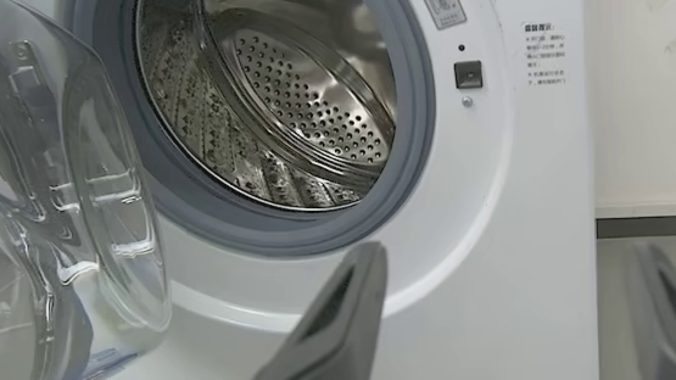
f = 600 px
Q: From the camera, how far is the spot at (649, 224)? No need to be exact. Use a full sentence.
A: The depth of the spot at (649, 224) is 1.05 m.
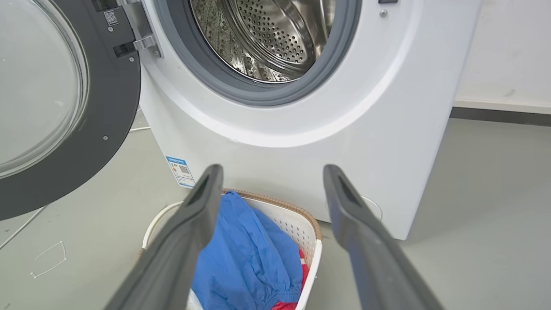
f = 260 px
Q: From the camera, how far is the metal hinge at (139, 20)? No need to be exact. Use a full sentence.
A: The depth of the metal hinge at (139, 20) is 0.45 m.
